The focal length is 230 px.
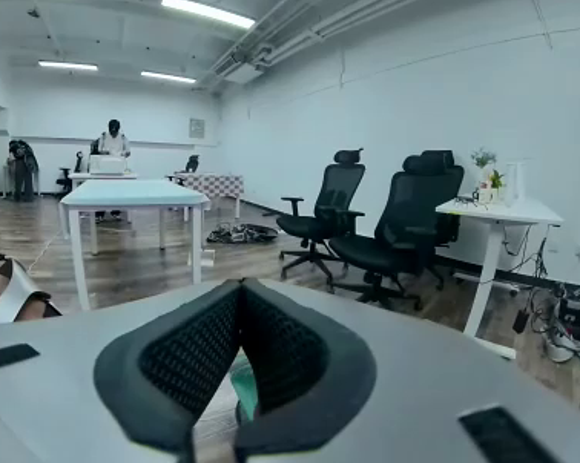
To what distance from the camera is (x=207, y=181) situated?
3372 millimetres

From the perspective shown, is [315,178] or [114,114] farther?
[114,114]

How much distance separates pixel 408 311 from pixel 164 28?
5036mm

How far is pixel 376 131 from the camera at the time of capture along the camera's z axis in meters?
2.614

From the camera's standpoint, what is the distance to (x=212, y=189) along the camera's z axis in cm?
344.2

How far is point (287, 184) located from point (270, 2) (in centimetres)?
305.8

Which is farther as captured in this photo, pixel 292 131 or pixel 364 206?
pixel 292 131

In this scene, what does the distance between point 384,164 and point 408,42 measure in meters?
1.474

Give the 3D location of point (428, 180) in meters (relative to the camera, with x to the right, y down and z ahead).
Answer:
(1.001, -0.315, 1.567)

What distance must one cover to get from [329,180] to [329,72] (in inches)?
74.53

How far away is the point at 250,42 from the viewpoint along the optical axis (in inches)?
123.68

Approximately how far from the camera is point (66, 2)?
1.201 m

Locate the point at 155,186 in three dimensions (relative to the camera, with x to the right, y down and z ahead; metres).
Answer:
(-1.054, -0.317, 1.614)

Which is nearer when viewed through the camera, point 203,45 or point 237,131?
point 203,45

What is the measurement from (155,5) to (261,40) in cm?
184.8

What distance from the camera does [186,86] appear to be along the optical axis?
476.7cm

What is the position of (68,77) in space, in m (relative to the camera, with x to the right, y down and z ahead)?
(-4.998, -3.207, 2.958)

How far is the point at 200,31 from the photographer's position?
2.840 m

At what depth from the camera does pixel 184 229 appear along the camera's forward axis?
3.054 metres

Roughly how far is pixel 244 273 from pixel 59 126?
547.3 centimetres

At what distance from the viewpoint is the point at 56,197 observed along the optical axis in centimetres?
359.6
